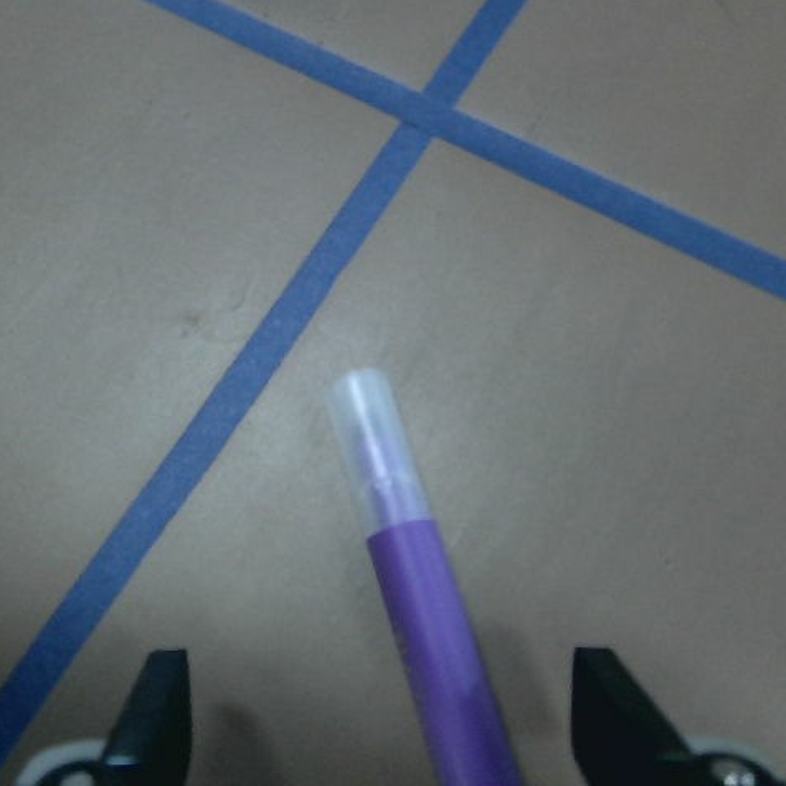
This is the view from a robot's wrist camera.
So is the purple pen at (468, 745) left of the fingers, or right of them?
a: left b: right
b
